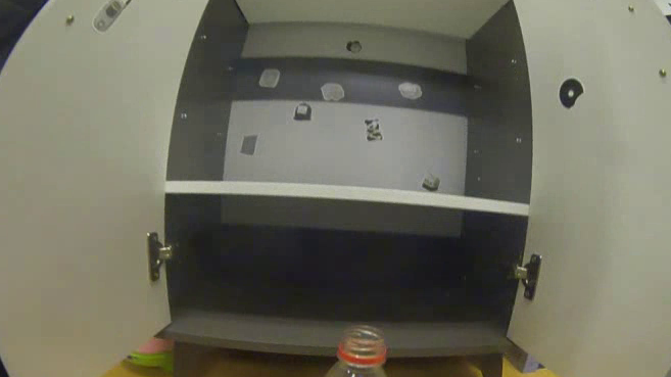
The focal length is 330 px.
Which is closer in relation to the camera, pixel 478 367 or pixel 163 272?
pixel 163 272

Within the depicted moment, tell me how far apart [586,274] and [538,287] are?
0.082 m

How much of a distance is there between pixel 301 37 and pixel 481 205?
1.861 feet

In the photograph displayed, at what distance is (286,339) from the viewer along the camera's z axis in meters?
0.359

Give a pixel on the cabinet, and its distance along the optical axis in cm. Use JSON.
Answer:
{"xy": [351, 135], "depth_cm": 64.1}

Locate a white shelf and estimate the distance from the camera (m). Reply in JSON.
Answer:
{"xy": [351, 194], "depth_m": 0.353}

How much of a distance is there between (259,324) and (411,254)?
0.320 m

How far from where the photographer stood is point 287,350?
0.348 meters

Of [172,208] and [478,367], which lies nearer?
[172,208]

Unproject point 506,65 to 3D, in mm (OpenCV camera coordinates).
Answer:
(276, -250, 463)

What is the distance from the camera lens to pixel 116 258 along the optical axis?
0.248 meters

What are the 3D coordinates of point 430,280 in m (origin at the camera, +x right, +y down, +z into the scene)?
(0.183, 0.196, 0.583)

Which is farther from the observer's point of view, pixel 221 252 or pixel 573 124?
pixel 221 252

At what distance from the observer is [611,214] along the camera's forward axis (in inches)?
8.66

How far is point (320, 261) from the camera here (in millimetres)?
583

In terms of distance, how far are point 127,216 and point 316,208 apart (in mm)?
361

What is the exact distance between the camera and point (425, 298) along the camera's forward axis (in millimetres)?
506

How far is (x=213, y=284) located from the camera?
0.500 metres

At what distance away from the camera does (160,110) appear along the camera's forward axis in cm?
32.7
